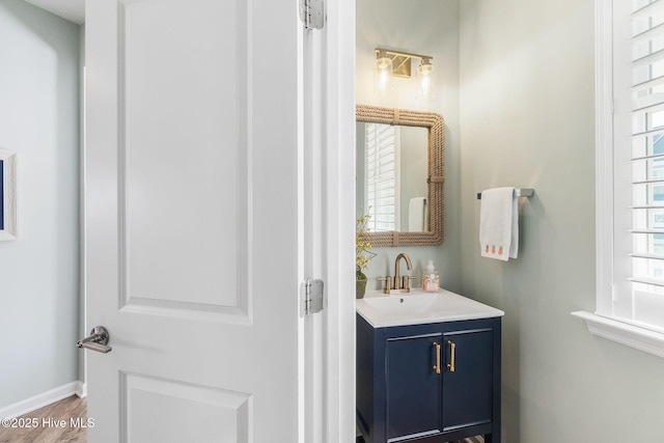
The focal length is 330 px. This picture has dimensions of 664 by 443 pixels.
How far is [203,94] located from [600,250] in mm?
1480

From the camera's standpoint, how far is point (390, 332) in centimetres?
136

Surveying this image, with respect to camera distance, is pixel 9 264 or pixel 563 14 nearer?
pixel 563 14

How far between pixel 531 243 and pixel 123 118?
5.67ft

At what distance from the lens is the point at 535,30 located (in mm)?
1519

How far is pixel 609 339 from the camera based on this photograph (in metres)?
1.20

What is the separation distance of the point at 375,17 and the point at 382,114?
0.58m

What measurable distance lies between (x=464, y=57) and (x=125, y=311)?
218 cm

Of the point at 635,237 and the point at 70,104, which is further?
the point at 70,104

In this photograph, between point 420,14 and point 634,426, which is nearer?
point 634,426

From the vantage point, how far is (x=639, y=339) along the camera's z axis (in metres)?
1.08

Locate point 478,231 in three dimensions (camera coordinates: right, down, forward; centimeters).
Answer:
(85, 6, 188)

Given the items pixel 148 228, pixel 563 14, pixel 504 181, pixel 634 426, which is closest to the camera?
pixel 148 228

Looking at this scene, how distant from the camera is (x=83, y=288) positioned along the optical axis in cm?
242

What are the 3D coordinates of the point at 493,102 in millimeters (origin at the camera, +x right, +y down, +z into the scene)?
(880, -651, 1777)

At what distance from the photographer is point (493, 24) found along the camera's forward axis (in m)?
1.77

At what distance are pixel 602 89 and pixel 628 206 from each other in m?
0.45

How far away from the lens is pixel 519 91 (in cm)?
162

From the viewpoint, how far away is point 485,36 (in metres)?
1.84

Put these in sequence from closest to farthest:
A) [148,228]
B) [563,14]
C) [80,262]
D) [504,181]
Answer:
[148,228], [563,14], [504,181], [80,262]

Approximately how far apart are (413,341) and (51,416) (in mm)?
2406

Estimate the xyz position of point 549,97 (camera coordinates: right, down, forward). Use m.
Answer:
(0.97, -0.56, 1.45)

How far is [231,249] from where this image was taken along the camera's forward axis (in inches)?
34.1
